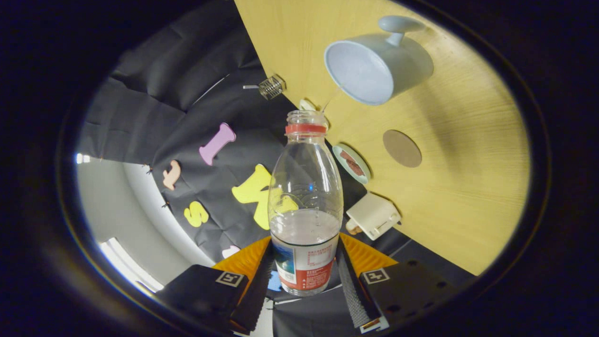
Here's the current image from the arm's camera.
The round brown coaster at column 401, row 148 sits 0.25 metres from the camera.
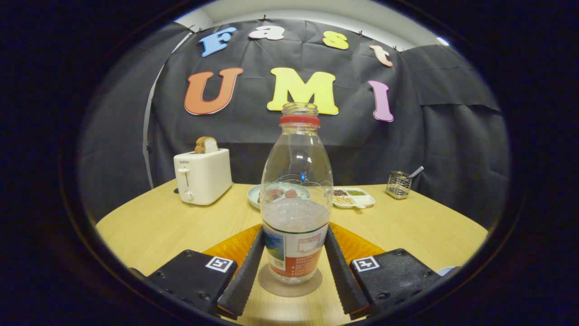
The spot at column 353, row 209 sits 0.37 metres from the camera.
